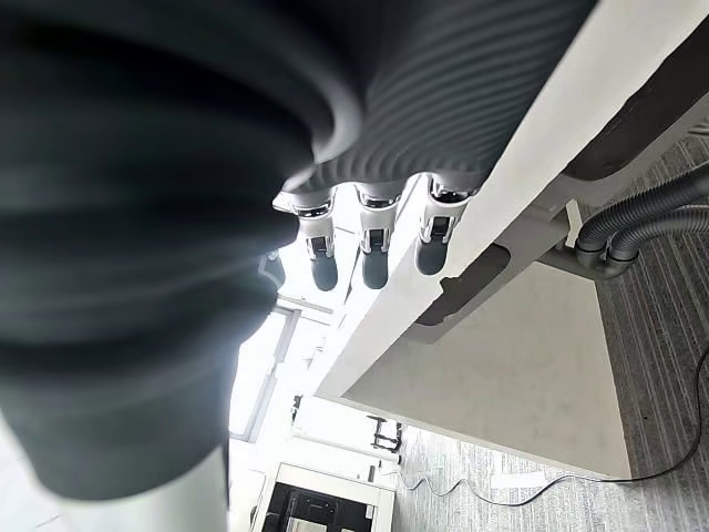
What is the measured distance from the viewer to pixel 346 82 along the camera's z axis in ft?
0.211

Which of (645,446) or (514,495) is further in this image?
(514,495)

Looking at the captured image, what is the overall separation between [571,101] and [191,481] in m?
0.199

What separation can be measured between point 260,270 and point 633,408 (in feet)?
3.320

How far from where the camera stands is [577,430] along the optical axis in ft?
2.397

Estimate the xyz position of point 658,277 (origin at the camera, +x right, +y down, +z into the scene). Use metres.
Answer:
(0.743, -0.013, 0.813)

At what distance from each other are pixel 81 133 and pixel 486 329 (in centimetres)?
81.1

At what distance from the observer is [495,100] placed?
7.9cm

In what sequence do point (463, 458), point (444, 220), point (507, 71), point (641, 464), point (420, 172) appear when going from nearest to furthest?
point (507, 71), point (420, 172), point (444, 220), point (641, 464), point (463, 458)

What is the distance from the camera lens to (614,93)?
0.155 meters

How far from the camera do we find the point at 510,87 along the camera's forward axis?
77 millimetres

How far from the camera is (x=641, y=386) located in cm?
77.3

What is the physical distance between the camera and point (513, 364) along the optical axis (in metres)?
0.749

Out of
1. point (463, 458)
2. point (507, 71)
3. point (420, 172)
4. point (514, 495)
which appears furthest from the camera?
point (463, 458)

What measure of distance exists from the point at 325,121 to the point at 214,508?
0.078m

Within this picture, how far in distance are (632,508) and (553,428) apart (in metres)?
0.234

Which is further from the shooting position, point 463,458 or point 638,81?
point 463,458

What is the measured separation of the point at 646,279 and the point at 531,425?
474 millimetres

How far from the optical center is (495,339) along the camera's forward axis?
2.494ft

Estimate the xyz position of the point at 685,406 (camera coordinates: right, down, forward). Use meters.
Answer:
(0.677, 0.240, 0.679)

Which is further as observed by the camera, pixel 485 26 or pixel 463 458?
pixel 463 458

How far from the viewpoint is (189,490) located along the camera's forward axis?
63 millimetres

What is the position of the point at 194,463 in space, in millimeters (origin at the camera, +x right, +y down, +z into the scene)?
(-25, 32, 62)
